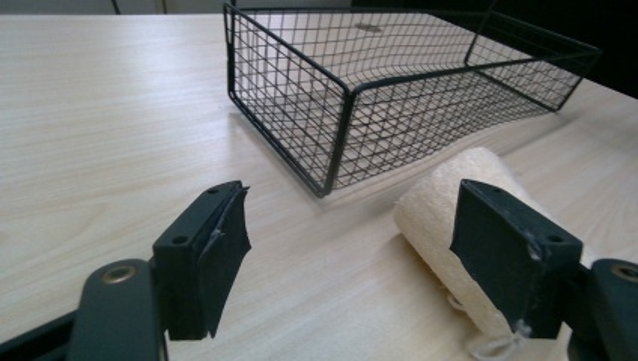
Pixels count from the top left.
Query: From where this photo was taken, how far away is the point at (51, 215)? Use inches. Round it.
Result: Close to 7 inches.
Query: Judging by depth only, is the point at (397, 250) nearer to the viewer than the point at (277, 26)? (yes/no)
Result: Yes.
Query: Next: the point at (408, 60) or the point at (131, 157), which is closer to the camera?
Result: I'd say the point at (131, 157).
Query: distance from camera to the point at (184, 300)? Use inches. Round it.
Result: Its depth is about 3 inches.
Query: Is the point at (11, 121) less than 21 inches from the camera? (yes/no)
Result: Yes.
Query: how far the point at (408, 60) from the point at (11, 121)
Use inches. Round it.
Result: Around 17 inches, point to point.
